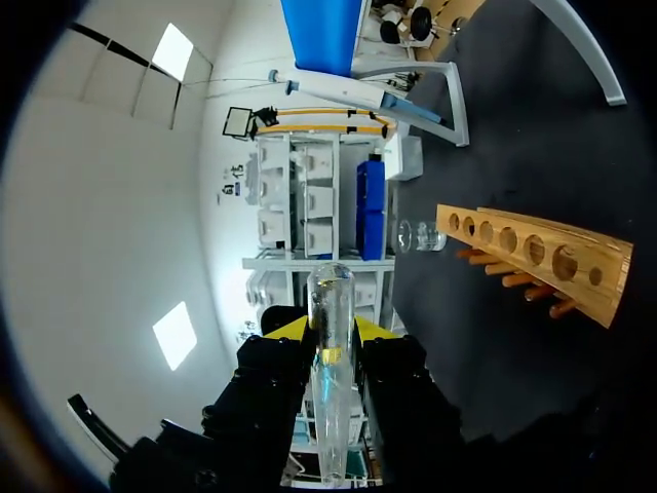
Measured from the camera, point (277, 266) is 190 centimetres away.
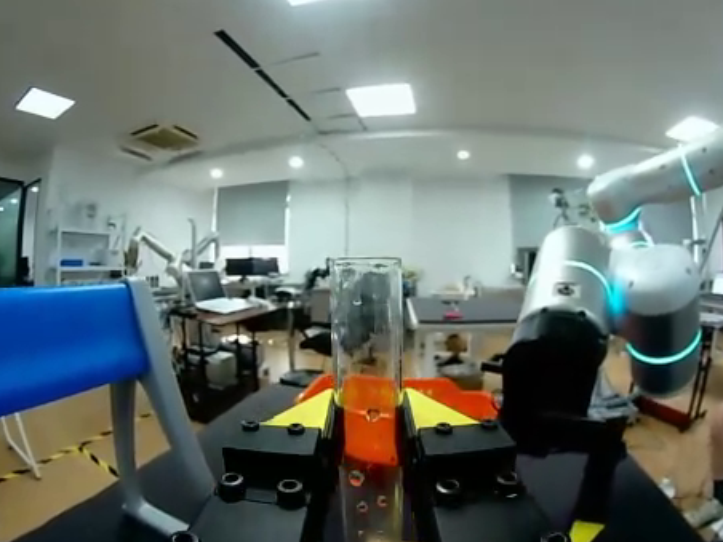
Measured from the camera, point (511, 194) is 493 centimetres away.
